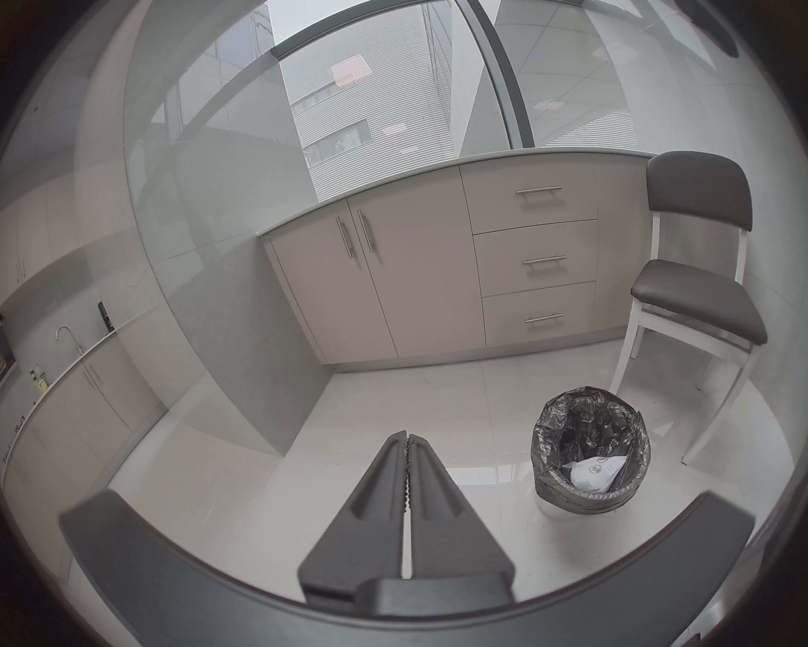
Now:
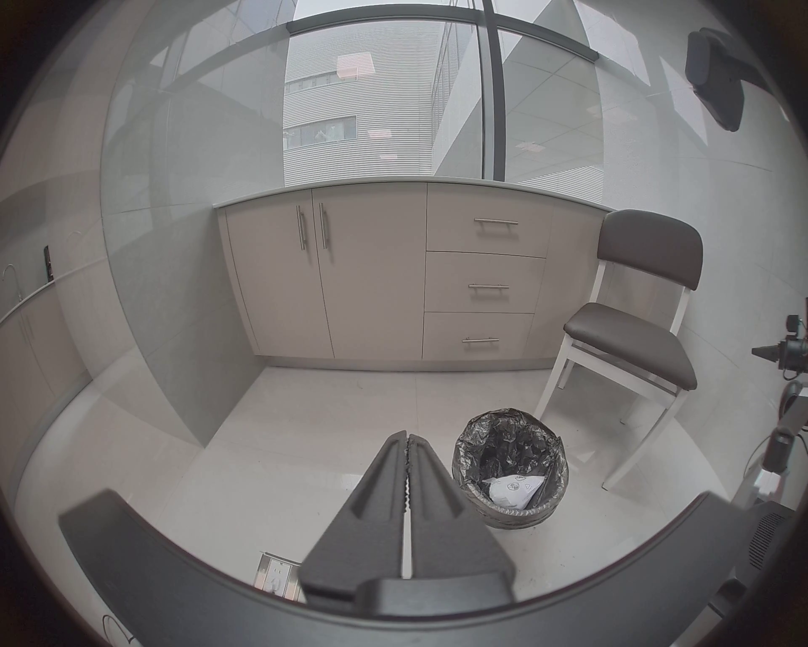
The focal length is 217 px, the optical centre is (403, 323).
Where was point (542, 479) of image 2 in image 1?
[624, 459]
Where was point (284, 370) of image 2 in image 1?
[351, 375]
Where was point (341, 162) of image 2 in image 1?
[366, 166]
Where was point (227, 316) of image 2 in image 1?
[290, 333]
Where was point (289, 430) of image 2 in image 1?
[363, 432]
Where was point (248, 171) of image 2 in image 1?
[281, 195]
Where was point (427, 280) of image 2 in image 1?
[479, 264]
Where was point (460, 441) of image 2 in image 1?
[537, 427]
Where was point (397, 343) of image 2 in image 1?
[459, 333]
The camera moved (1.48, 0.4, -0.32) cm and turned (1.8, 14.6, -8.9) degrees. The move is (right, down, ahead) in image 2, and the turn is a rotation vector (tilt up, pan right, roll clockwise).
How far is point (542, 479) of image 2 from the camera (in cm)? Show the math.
In image 1: (624, 459)
Lens distortion: too large to triangulate
Depth: about 33.6 cm
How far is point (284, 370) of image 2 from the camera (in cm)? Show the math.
In image 1: (351, 375)
Lens distortion: too large to triangulate
Depth: about 99.7 cm
